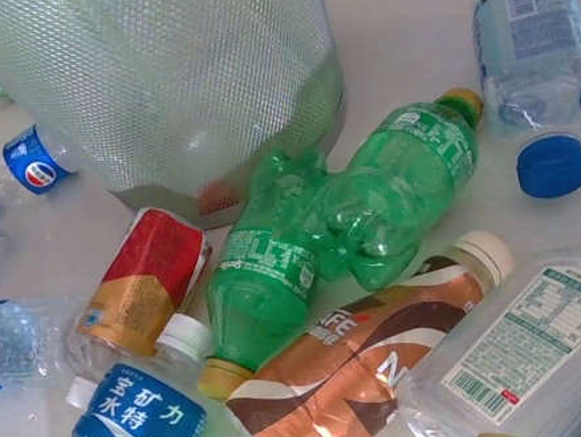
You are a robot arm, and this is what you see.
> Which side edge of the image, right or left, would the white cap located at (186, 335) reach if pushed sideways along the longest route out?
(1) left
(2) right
2
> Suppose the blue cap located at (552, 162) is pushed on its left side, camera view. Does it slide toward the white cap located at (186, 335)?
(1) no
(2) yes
1
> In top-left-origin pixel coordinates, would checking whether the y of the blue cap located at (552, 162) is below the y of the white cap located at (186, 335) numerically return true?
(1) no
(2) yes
2
